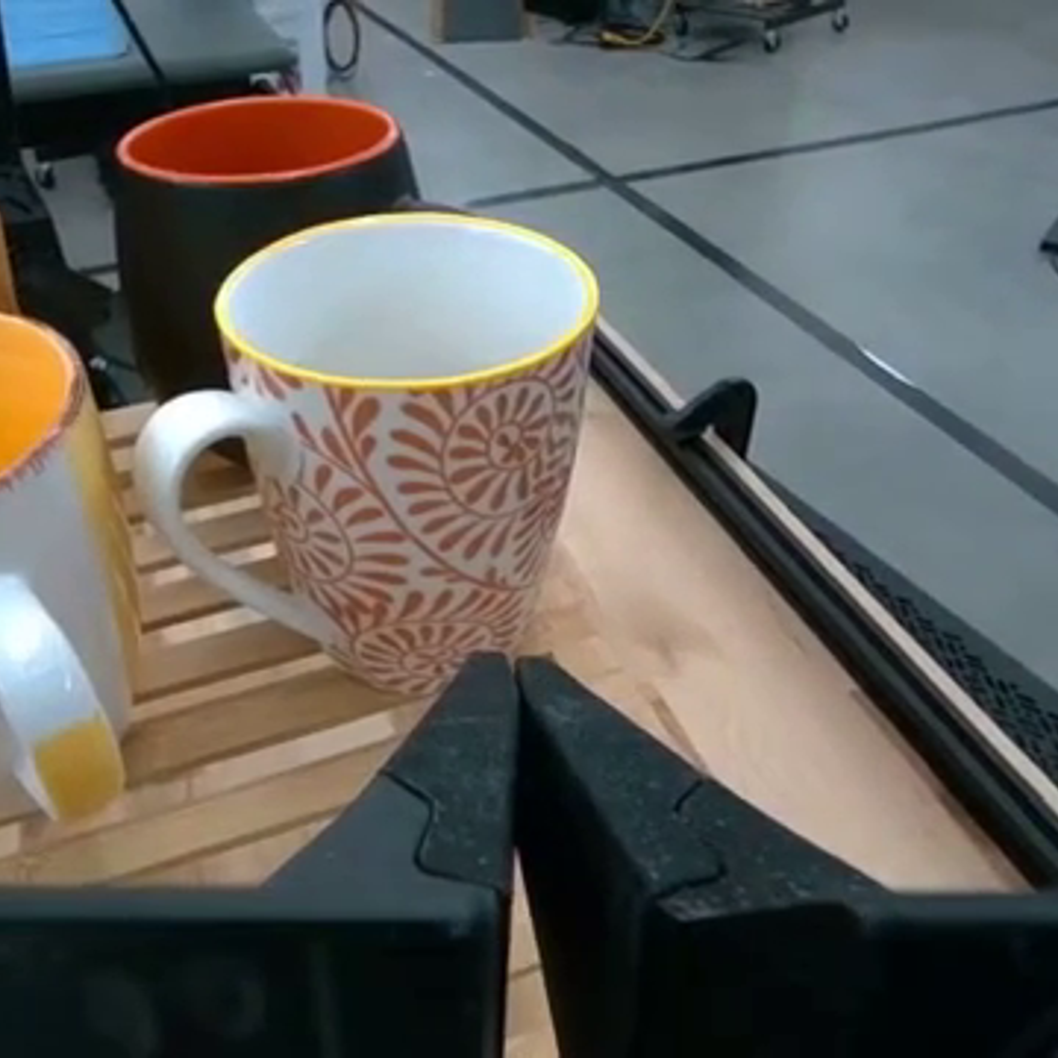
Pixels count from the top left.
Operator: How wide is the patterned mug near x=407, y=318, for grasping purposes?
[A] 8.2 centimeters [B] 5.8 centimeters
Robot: [A] 8.2 centimeters
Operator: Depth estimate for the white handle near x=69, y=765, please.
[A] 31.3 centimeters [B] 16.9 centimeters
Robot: [B] 16.9 centimeters
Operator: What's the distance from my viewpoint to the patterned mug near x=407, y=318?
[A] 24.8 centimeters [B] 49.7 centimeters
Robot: [A] 24.8 centimeters
